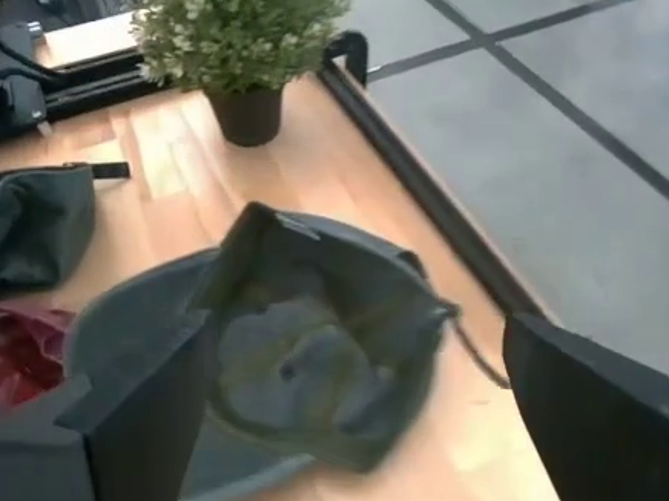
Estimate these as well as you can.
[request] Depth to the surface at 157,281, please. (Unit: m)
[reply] 0.360 meters
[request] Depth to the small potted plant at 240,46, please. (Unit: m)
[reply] 0.376 meters
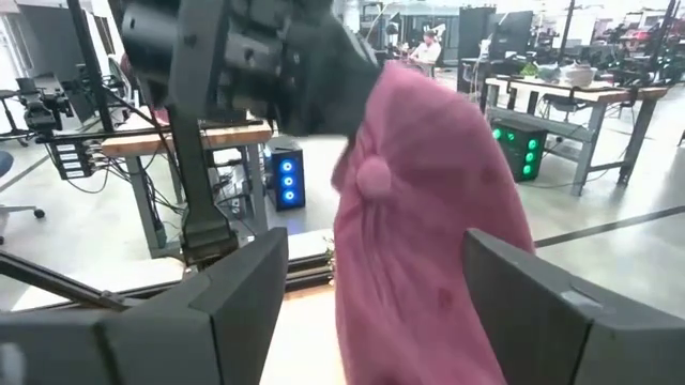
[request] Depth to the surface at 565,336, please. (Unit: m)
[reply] 0.064 meters
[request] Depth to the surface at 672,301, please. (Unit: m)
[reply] 1.751 meters
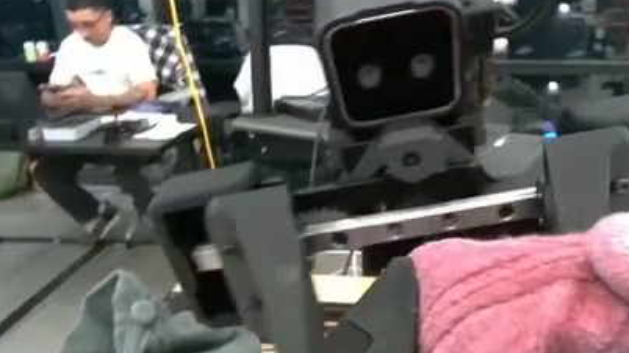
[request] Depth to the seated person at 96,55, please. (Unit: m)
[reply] 2.694 meters
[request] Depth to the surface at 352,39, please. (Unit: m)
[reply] 0.170 meters
